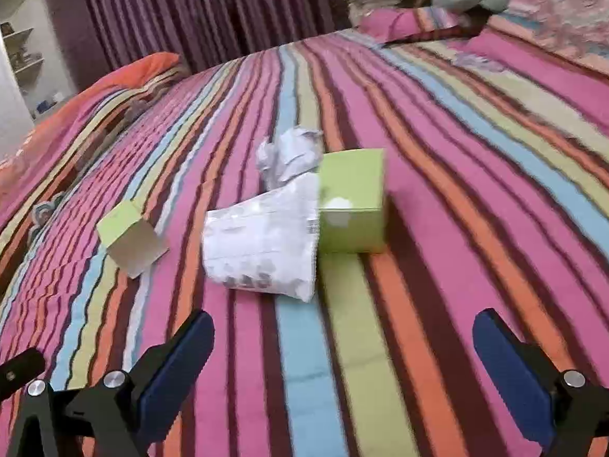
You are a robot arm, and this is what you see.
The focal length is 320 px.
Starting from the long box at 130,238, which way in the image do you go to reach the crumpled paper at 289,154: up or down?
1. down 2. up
2
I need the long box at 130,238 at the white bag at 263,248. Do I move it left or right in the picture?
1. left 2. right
2
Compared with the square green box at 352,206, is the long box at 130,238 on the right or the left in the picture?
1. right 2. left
2
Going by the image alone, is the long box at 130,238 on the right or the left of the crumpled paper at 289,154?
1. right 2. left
2
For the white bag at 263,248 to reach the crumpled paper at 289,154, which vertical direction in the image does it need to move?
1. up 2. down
1
